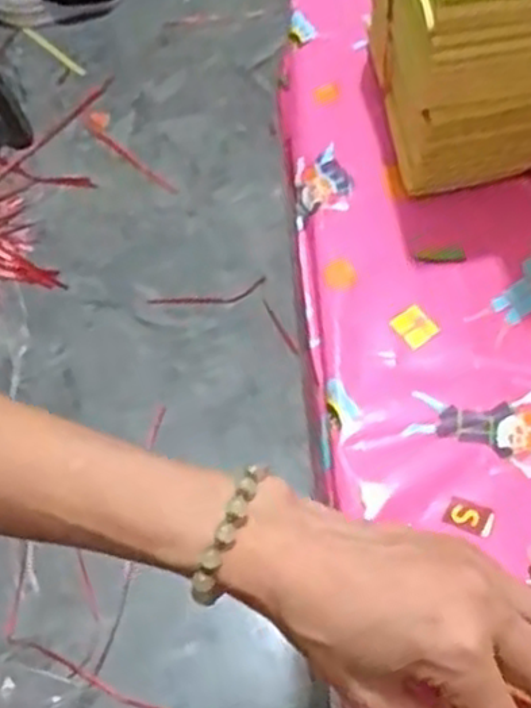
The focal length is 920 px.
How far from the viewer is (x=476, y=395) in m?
0.473

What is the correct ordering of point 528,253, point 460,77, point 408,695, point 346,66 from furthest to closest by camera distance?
point 346,66 > point 528,253 > point 460,77 > point 408,695

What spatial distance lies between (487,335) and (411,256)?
62 mm

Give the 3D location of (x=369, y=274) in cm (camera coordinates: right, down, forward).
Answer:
(5.6, -4.0, 51.2)

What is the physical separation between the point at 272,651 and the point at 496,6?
91.5 centimetres

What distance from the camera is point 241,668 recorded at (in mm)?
1148

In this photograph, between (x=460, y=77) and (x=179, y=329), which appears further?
(x=179, y=329)

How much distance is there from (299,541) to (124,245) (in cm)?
114.2

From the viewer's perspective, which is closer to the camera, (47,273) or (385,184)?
(385,184)

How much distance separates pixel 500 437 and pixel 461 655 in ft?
0.552

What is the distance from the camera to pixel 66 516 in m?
0.346

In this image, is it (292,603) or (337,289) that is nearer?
(292,603)

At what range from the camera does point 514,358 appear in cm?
48.3

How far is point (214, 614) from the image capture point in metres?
1.180

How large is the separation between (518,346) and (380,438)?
89mm

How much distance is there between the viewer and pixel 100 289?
1.393m

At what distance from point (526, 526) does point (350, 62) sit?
0.290 meters

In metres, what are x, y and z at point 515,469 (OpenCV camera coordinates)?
(0.123, 0.058, 0.452)

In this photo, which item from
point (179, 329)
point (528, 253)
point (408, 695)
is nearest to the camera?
point (408, 695)

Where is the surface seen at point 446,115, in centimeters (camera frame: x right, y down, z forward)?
(8.7, -11.1, 47.2)

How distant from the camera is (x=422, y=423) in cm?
46.5

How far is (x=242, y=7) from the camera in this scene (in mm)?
1604

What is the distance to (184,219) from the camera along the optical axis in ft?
4.782
